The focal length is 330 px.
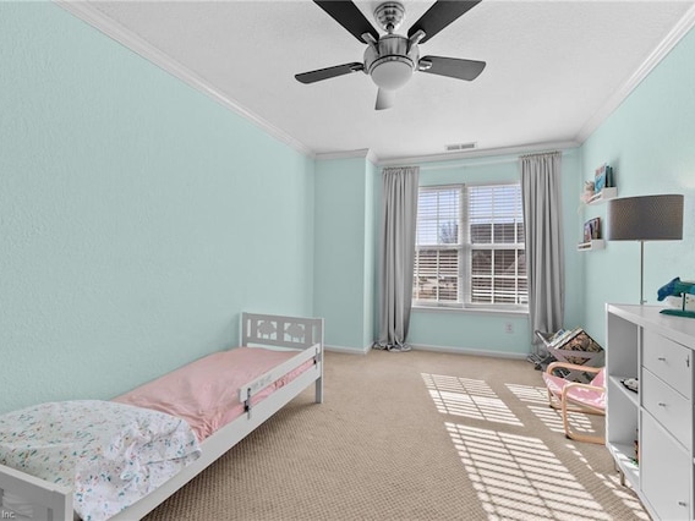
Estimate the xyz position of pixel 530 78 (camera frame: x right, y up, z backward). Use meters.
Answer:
(1.36, 1.34, -2.39)

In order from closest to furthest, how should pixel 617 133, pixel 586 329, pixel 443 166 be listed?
1. pixel 617 133
2. pixel 586 329
3. pixel 443 166

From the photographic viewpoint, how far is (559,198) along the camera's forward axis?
144 inches

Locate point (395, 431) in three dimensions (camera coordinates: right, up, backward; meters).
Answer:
(0.34, -1.20, -2.31)

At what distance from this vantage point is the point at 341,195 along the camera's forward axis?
426 cm

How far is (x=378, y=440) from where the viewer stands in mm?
2189

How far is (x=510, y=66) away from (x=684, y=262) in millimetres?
1621

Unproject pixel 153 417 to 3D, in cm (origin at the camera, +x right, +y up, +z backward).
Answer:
(-82, -67, -145)

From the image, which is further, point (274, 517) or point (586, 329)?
point (586, 329)

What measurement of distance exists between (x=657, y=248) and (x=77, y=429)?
3.17m

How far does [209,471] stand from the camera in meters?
1.90

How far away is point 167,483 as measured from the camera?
144 centimetres

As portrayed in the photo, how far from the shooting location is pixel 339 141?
12.6 ft

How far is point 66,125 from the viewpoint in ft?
5.84

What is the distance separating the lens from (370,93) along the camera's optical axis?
8.79ft

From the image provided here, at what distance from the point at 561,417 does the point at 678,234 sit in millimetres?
1618

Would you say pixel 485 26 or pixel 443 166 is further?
pixel 443 166

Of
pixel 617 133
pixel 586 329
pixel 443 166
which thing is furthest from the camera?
pixel 443 166

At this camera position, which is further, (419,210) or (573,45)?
(419,210)

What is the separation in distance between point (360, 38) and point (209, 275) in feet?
6.51

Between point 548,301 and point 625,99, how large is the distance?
6.85 ft

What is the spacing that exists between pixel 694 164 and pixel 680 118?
1.05 ft

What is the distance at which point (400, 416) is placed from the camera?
252cm
